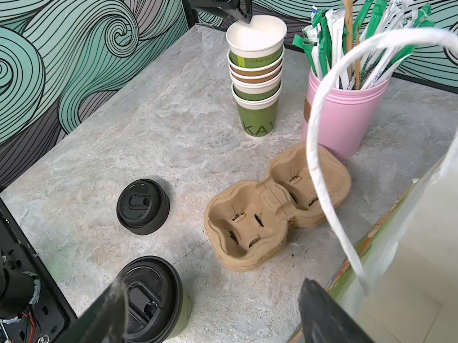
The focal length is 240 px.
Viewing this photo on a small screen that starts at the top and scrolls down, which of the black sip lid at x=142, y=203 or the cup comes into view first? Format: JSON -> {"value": "the cup"}
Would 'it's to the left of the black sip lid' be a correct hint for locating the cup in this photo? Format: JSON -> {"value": "no"}
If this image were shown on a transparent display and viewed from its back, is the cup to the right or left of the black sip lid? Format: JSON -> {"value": "left"}
